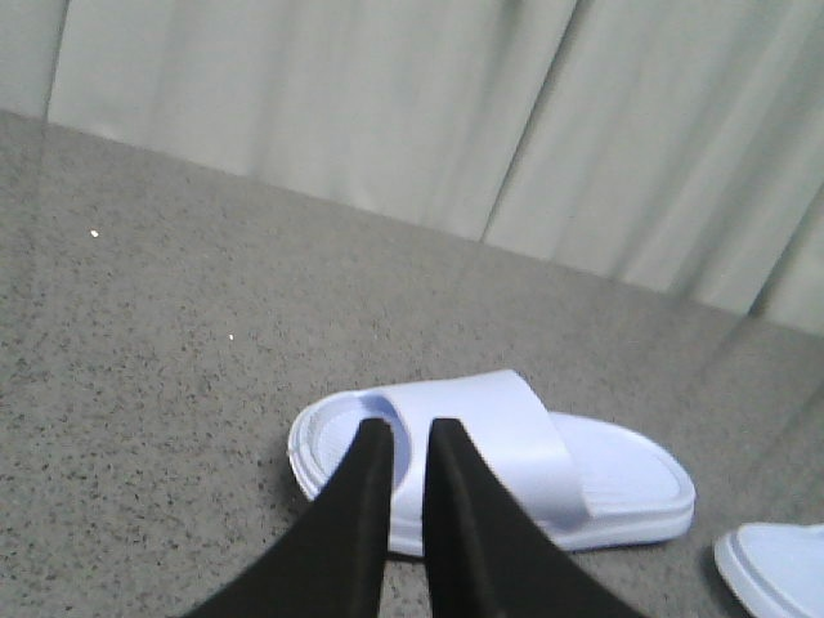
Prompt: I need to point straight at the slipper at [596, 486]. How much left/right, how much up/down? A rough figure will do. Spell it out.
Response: right one hundred millimetres; down one hundred forty-seven millimetres

